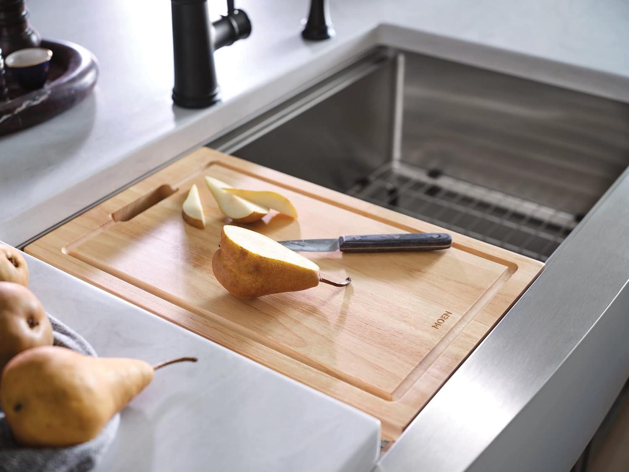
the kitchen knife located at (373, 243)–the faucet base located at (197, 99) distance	1.1 ft
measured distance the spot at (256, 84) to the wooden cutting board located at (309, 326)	1.5 ft
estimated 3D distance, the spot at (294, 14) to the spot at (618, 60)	1.6 ft
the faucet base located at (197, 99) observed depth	4.4 ft
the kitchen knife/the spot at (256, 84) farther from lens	the spot at (256, 84)
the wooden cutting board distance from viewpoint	3.4 ft
